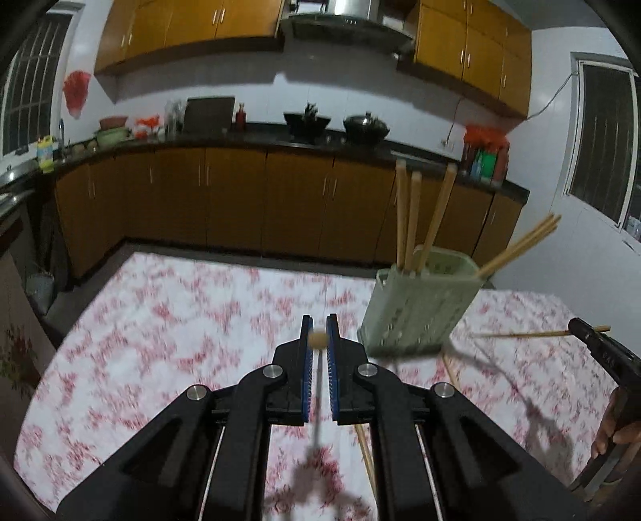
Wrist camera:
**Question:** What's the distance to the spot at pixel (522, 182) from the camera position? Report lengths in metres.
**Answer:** 1.47 metres.

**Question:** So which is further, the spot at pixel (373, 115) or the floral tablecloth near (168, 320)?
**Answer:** The spot at pixel (373, 115).

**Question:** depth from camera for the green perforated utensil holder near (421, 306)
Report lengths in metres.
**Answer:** 0.28 metres.

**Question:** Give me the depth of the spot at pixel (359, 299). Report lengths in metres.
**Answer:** 0.43 metres.

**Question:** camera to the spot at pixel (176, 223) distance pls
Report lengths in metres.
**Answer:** 1.49 metres.

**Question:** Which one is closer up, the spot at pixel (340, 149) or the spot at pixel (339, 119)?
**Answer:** The spot at pixel (340, 149).

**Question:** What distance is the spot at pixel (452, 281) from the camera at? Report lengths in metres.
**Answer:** 0.25 metres.

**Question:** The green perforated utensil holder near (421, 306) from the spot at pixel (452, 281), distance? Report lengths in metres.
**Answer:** 0.05 metres.

